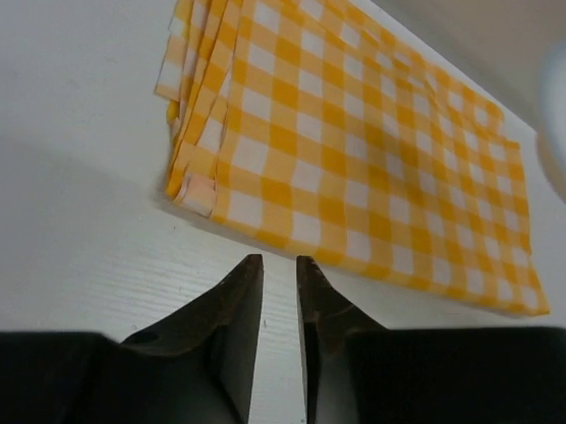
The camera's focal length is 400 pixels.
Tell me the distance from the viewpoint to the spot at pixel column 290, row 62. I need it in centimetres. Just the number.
36.3
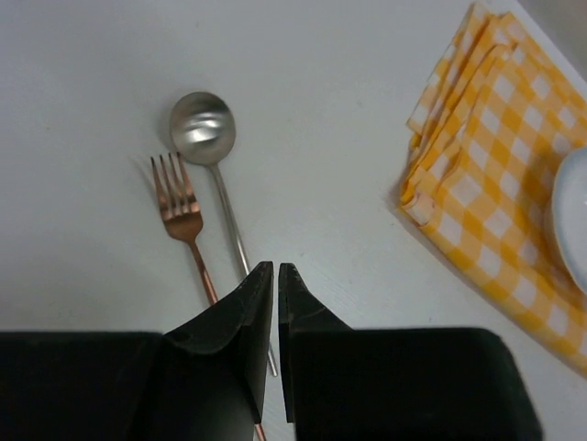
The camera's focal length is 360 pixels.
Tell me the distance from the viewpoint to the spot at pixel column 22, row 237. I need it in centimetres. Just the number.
21.7
